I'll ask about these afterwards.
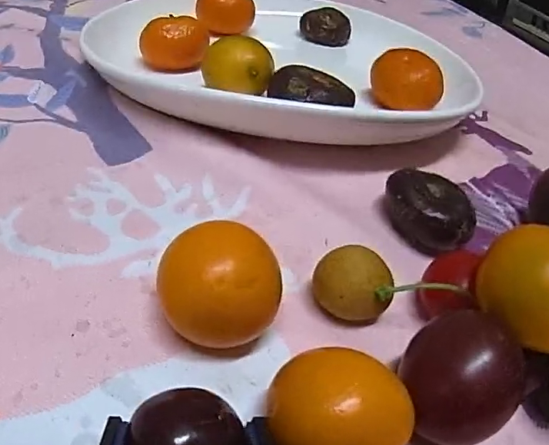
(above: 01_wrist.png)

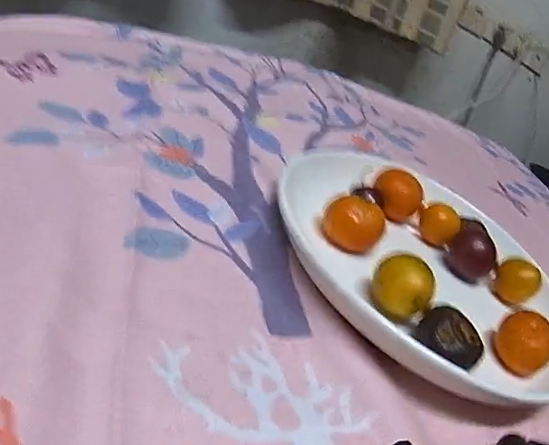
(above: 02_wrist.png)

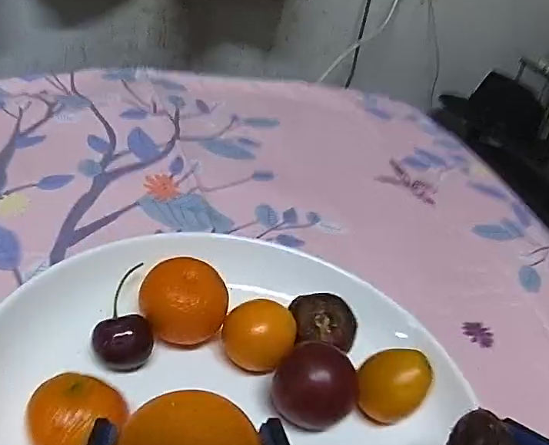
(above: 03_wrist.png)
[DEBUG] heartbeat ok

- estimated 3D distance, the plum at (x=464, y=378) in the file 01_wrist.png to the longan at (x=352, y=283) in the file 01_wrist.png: 49 millimeters
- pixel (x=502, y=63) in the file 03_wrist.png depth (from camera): 1264 millimeters
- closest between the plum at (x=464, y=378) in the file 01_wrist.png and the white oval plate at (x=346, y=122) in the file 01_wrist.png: the plum
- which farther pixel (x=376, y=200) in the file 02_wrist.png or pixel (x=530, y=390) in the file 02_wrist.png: pixel (x=376, y=200) in the file 02_wrist.png
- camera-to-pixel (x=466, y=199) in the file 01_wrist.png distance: 197 millimeters
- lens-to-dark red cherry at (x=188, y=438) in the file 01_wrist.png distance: 96 millimeters
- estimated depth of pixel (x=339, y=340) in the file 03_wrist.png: 241 millimeters
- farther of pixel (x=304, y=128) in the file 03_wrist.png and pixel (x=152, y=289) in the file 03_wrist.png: pixel (x=304, y=128) in the file 03_wrist.png
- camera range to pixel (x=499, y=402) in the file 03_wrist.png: 270 millimeters
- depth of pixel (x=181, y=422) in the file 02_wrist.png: 175 millimeters
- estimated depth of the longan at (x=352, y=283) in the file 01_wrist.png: 149 millimeters
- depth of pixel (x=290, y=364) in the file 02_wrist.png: 224 millimeters
